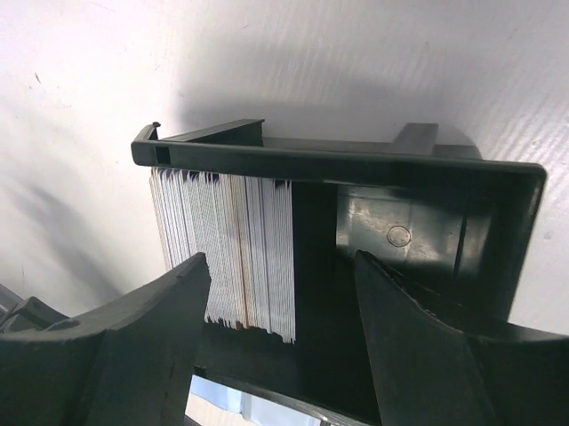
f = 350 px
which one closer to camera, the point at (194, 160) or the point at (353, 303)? The point at (194, 160).
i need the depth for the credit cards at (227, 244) 15.8 cm.
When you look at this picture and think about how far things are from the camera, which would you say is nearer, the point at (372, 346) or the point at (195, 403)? The point at (372, 346).
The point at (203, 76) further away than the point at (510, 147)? Yes.
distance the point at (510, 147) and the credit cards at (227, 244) 13.5 cm.
